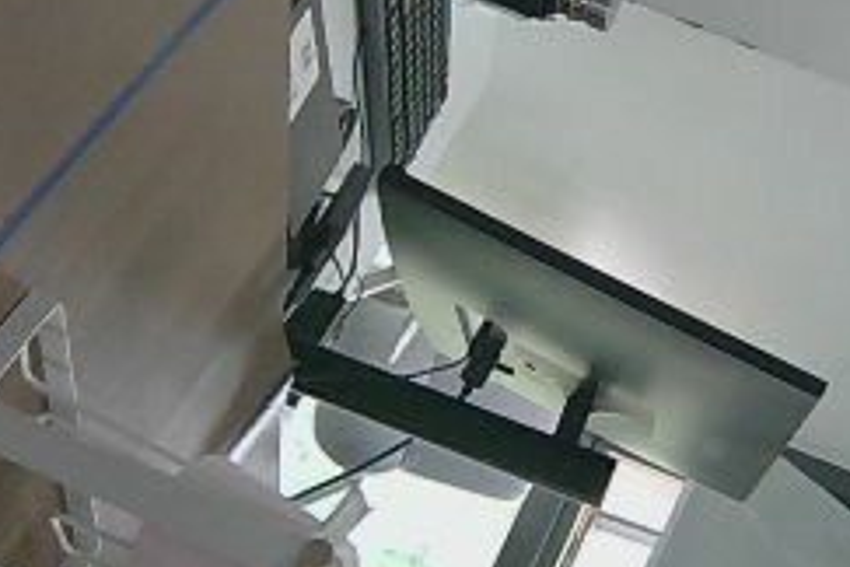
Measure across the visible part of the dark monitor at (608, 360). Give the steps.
Real size ≈ 30.9 cm
Edge pixels: (392, 252), (780, 446)
Size in pixels = √((780 − 392)² + (446 − 252)²) = 434 px
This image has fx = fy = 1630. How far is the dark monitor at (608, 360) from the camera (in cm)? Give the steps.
Depth = focal length × real size / size in pixels = 1630 × 30.9 / 434 = 116.1 cm
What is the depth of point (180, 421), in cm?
95.6
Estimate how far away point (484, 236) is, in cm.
103.9
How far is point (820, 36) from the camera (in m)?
2.479
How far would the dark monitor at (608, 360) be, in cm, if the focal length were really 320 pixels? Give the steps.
Depth = focal length × real size / size in pixels = 320 × 30.9 / 434 = 22.8 cm
